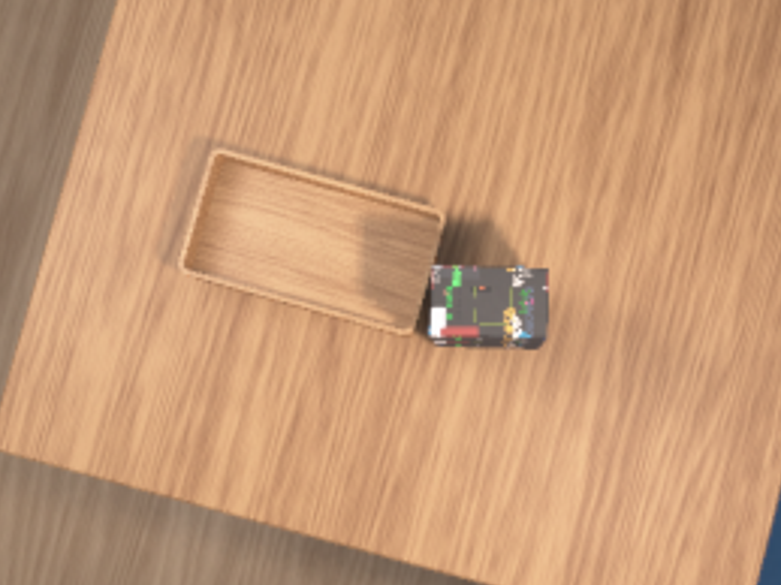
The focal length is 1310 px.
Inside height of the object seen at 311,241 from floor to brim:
30 millimeters
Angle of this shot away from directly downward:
7°
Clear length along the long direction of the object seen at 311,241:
171 millimeters
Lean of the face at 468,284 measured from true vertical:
90°
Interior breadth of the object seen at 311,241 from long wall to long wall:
88 millimeters
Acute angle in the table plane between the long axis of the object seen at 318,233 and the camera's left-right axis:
16°
